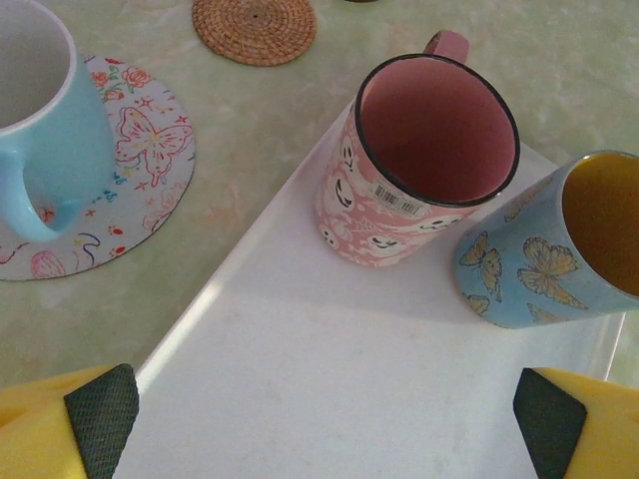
<question>How far from the camera would you say the pink mug at (399, 189) is?
Options: 0.280m | 0.176m</question>
<answer>0.176m</answer>
<question>closer one? the point at (38, 48) / the point at (509, 186)
Options: the point at (509, 186) | the point at (38, 48)</question>
<answer>the point at (38, 48)</answer>
<question>Is the point at (415, 299) out past 0.6m from the camera?
Options: Yes | No</question>
<answer>No</answer>
<question>how far the butterfly cup at (518, 274) from the point at (509, 186)
Options: 0.035m | 0.130m | 0.068m | 0.018m</question>
<answer>0.130m</answer>
<question>Which is closest to the camera between the butterfly cup at (518, 274) and the point at (187, 81)?
Options: the butterfly cup at (518, 274) | the point at (187, 81)</question>
<answer>the butterfly cup at (518, 274)</answer>
<question>Looking at this photo, what's the depth of the point at (129, 210)?
Options: 0.076m | 0.041m | 0.143m | 0.268m</question>
<answer>0.268m</answer>
